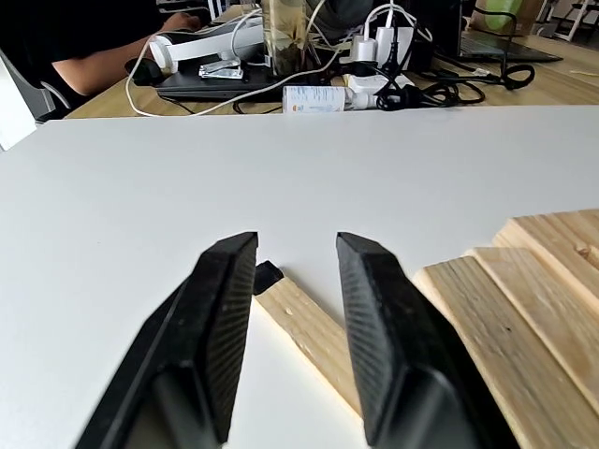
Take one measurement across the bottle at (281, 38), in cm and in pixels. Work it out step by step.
Actual size ≈ 6.5 cm
Endpoints: (264, 38), (305, 38)
Apparent size = 305 − 264 = 41 px
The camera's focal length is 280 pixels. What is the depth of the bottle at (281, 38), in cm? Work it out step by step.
Distance = focal length × actual size ÷ apparent size = 280 × 6.5 ÷ 41 = 44.4 cm
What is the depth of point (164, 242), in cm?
22.0
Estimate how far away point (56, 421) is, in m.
0.130
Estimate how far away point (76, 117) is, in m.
0.441
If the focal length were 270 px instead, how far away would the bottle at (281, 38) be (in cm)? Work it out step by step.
Distance = focal length × actual size ÷ apparent size = 270 × 6.5 ÷ 41 = 42.8 cm
